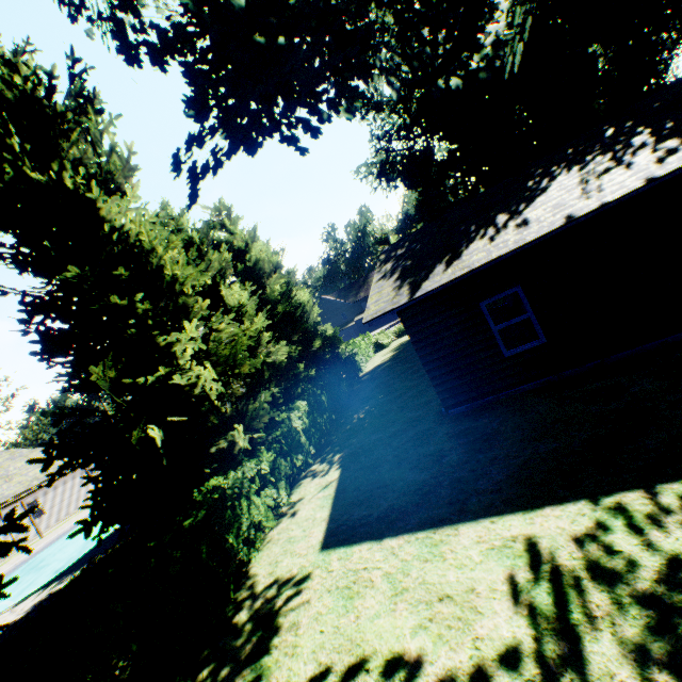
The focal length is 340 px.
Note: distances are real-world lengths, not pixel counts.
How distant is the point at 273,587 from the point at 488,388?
6.93 metres

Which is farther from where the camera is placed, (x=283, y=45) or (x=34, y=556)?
(x=34, y=556)

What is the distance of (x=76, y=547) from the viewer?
74.8 feet

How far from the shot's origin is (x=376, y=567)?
558 centimetres

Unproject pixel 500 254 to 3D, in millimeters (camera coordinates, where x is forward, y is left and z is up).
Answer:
(7410, -3462, 1887)

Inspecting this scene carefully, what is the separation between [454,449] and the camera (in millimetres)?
8008

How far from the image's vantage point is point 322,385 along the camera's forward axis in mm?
15945

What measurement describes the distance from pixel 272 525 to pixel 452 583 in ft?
16.1

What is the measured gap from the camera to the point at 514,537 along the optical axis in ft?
15.9

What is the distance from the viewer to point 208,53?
280 inches

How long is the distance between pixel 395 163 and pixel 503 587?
95.0 feet

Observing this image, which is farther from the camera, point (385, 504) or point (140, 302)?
point (140, 302)

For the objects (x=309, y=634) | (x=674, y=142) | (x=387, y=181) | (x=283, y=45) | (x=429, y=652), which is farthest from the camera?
(x=387, y=181)

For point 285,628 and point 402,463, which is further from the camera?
point 402,463

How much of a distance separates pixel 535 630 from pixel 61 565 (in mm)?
29078

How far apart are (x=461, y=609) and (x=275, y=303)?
60.0 feet

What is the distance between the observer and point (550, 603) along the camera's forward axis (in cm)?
377

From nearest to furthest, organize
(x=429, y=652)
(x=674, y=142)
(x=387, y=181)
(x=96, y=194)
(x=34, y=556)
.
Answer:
(x=429, y=652) < (x=674, y=142) < (x=96, y=194) < (x=34, y=556) < (x=387, y=181)

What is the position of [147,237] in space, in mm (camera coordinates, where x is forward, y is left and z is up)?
(9711, 5508, 2959)

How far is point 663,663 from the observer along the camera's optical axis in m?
2.89

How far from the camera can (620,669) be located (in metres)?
2.98

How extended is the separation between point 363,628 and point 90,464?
8610 mm

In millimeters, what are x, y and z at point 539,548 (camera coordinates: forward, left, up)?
(4480, -2611, -2723)
